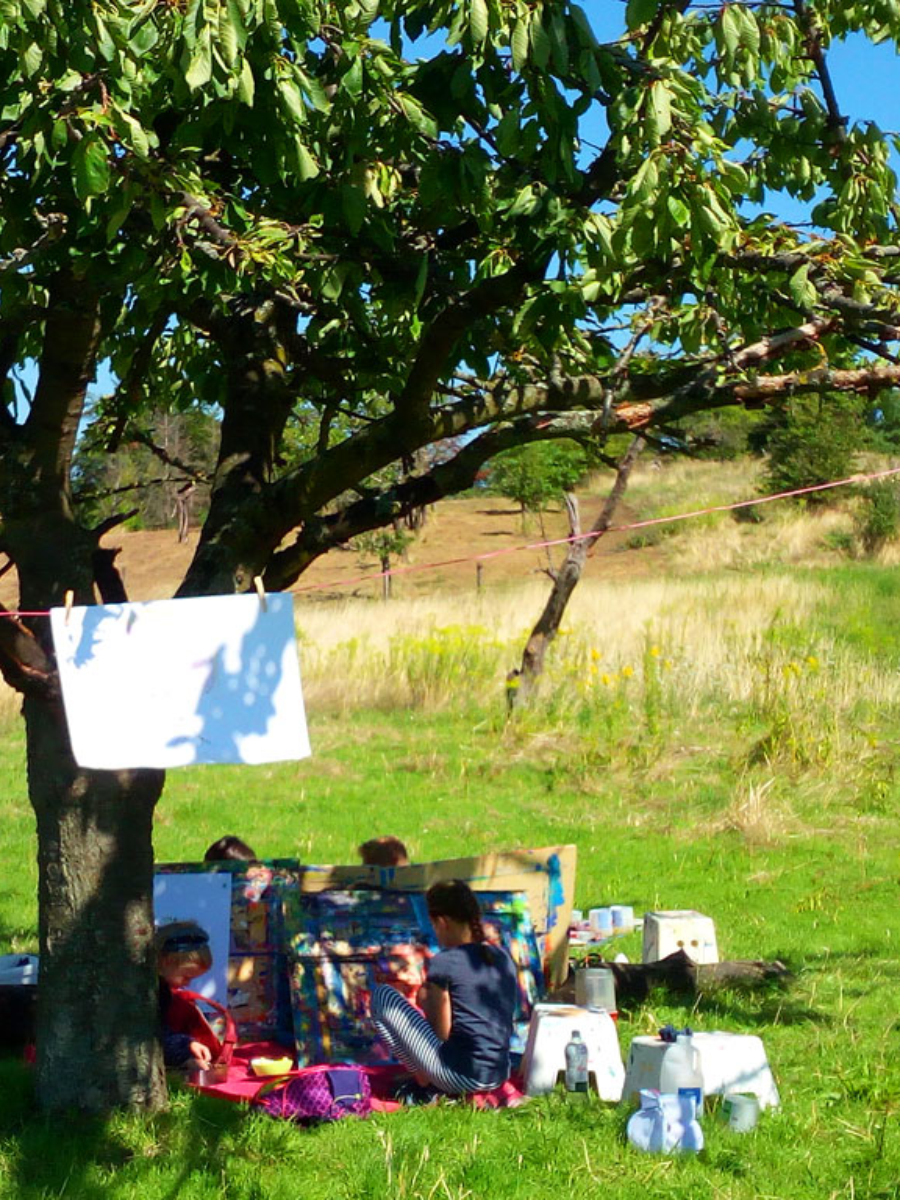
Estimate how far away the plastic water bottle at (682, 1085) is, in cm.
611.3
